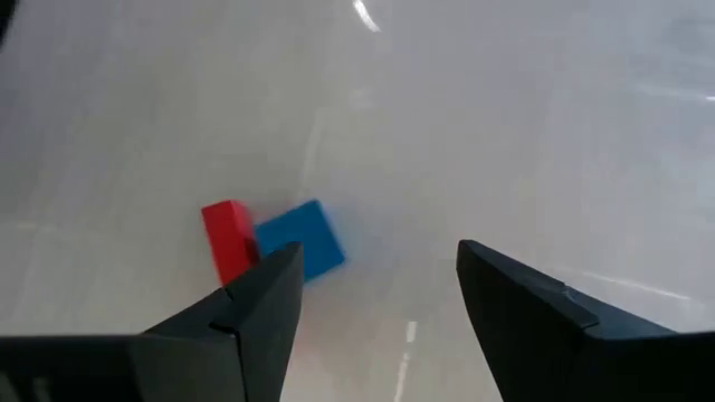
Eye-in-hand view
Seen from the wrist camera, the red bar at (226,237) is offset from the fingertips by 63 millimeters left.
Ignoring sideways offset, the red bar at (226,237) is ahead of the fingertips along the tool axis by 37 millimeters.
